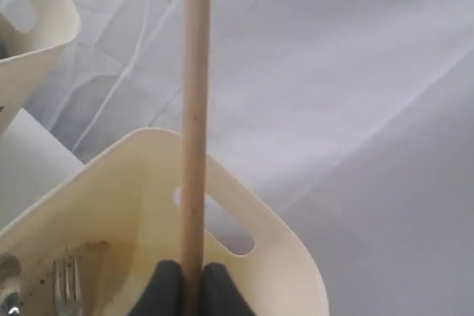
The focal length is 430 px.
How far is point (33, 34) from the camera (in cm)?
32.6
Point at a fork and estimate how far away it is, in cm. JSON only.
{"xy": [68, 301], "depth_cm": 35.3}
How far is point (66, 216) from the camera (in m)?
0.285
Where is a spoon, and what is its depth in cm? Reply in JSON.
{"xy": [4, 271], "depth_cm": 21.5}
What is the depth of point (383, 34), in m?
0.359
